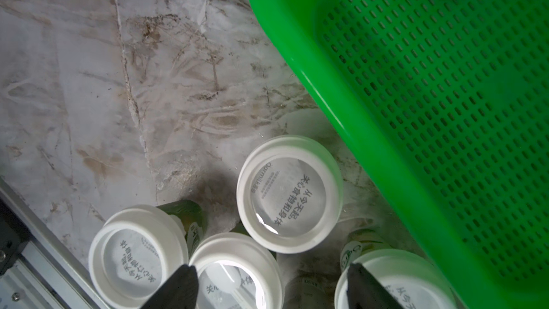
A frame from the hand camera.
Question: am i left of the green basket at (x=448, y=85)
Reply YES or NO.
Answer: YES

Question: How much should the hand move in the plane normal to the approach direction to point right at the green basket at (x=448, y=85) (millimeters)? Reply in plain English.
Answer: Go 148 mm right and 52 mm up.

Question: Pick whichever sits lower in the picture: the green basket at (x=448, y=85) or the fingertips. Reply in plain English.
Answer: The fingertips are lower in the picture.

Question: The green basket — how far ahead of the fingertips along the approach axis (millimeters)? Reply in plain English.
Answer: Approx. 127 mm.

